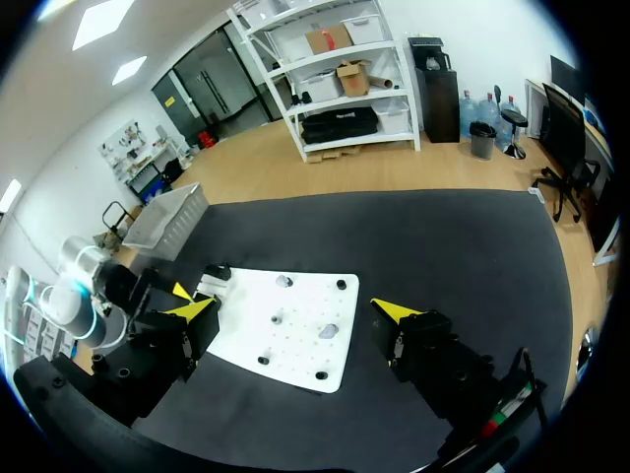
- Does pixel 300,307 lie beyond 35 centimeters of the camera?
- no
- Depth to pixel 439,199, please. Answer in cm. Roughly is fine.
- ~30 centimeters
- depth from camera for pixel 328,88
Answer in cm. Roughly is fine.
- ~141 centimeters
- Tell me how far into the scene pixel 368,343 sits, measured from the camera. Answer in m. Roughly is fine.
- ~0.21 meters
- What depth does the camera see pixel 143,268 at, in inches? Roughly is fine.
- ~21 inches
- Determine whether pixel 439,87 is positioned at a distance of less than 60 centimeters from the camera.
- no
